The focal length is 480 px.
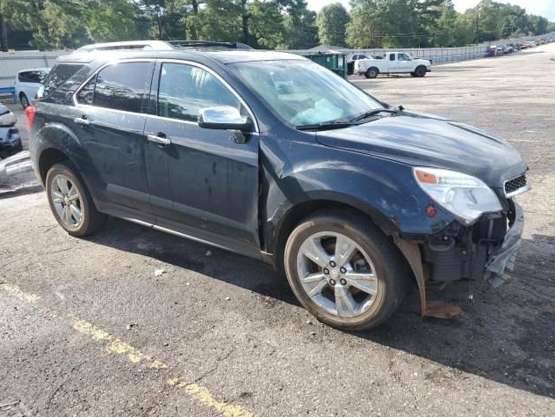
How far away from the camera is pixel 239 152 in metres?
3.40

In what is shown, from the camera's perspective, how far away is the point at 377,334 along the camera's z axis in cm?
318

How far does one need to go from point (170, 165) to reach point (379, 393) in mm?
2271

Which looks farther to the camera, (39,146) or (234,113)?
(39,146)

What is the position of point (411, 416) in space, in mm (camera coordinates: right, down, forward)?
(685, 1062, 2447)

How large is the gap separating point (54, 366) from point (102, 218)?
2.17m

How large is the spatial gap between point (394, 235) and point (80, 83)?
132 inches

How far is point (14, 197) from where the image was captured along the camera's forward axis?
6.69 metres

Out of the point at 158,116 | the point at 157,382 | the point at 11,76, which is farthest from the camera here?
the point at 11,76

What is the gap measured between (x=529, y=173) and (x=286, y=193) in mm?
4871

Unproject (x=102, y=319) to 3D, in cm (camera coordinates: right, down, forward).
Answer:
(-127, 81, 346)

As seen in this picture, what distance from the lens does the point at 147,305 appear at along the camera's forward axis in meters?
3.64

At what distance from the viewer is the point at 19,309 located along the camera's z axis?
11.9ft

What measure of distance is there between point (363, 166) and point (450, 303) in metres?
1.33

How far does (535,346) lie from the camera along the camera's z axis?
2981 mm

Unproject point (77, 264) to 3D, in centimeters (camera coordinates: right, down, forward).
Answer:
(-184, 51, 439)

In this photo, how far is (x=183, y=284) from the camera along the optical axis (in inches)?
155

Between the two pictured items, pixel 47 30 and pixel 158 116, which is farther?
pixel 47 30

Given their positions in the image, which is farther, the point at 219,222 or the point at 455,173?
the point at 219,222

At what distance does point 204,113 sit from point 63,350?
1.81 m

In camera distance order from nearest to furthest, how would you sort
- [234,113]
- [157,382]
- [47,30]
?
1. [157,382]
2. [234,113]
3. [47,30]

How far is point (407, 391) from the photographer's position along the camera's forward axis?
8.64 ft

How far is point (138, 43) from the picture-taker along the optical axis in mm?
4483
